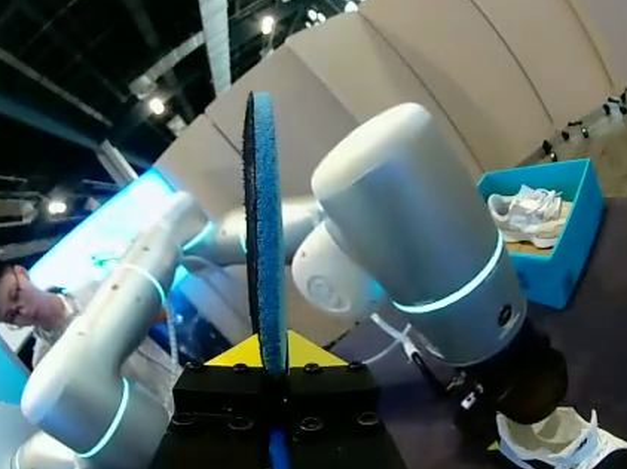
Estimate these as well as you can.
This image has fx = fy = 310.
The real-world distance between the surface at (x=69, y=212) and the surface at (x=183, y=333) is approximately 542 cm.
Seen from the camera, the surface at (x=281, y=171) lies at a depth of 189 cm.
Of the surface at (x=135, y=192) and the surface at (x=183, y=333), the lower depth value goes to the surface at (x=135, y=192).
Of the surface at (x=55, y=39) and the surface at (x=272, y=39), the one sitting further away is the surface at (x=272, y=39).
Seen from the camera, the surface at (x=69, y=212) lies at a depth of 518 cm.
The camera is separated from the surface at (x=387, y=339) by 82 cm.
A straight line from the surface at (x=135, y=192) to the surface at (x=281, y=171) would be 90 cm long.
As the crow flies, the surface at (x=272, y=39) to the surface at (x=387, y=339) is 672 cm.
